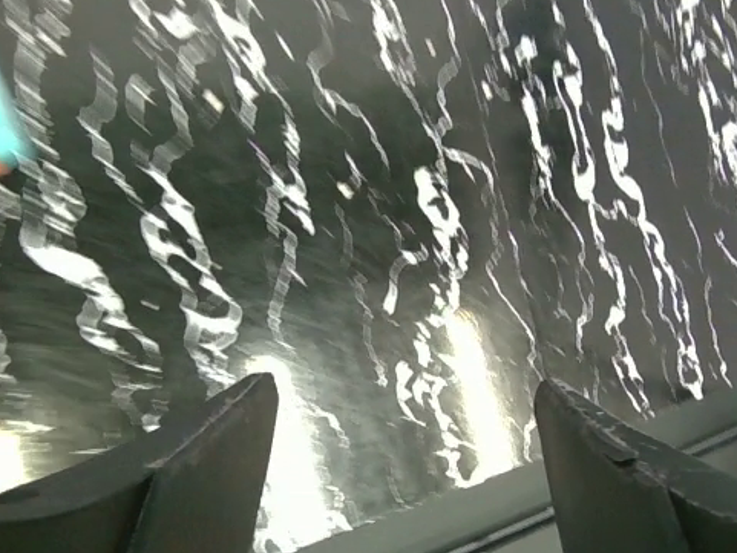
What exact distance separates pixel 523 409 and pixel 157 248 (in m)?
0.246

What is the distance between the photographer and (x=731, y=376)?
459mm

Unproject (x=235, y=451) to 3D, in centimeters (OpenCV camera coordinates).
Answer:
(-2.5, 3.3, 11.1)

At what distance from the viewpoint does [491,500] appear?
369mm

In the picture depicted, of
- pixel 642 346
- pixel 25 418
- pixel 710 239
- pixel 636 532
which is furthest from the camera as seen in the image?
pixel 710 239

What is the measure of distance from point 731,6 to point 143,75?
522 mm

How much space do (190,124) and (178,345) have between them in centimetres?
12.5

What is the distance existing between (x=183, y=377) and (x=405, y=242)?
0.507ft

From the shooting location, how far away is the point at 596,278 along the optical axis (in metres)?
0.429

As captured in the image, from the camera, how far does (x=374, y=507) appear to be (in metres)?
0.342

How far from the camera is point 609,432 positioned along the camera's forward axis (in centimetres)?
9.7

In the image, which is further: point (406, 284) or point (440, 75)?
point (440, 75)

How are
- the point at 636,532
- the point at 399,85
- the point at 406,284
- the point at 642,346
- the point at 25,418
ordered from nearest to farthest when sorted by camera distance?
the point at 636,532 → the point at 25,418 → the point at 406,284 → the point at 399,85 → the point at 642,346

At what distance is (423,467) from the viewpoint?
0.357 m

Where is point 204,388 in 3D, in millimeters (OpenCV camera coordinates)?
(-87, 60, 324)

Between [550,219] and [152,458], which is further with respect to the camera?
[550,219]

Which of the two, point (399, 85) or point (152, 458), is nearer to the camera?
point (152, 458)

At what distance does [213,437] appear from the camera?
0.101 metres

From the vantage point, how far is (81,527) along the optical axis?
6.2 cm

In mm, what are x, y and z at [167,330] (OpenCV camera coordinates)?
(-106, 29, 324)

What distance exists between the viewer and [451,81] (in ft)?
1.366

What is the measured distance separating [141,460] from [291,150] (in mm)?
296

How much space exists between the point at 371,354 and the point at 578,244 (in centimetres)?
18.1
